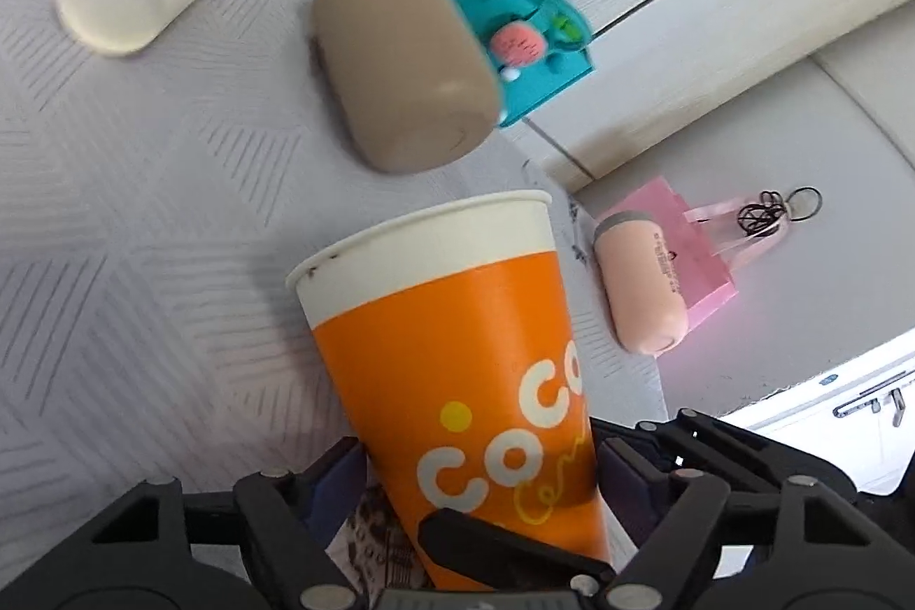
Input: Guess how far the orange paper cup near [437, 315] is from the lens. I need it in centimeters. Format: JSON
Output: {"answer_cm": 12.5}
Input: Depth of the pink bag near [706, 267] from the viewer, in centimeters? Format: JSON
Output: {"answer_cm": 86.1}
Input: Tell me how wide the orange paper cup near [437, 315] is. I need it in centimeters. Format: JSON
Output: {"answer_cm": 6.6}
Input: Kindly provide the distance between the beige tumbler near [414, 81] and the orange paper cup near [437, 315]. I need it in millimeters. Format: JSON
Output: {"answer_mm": 131}
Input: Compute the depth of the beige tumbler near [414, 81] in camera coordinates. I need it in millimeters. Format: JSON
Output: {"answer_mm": 206}
